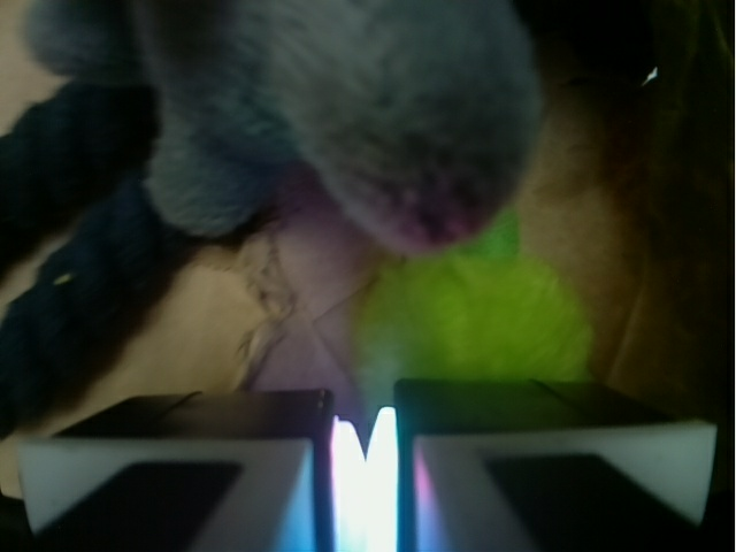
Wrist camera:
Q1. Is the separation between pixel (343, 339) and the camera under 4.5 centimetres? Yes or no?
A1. no

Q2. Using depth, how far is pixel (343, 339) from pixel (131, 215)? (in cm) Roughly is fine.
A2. Best guess: 5 centimetres.

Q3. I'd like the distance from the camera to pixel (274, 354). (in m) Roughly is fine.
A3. Its depth is about 0.08 metres.

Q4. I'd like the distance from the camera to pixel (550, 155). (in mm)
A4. 88 millimetres or so.

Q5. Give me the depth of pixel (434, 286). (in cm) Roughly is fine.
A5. The camera is 9 centimetres from pixel (434, 286).

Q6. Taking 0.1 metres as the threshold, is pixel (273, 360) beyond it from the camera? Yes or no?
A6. no

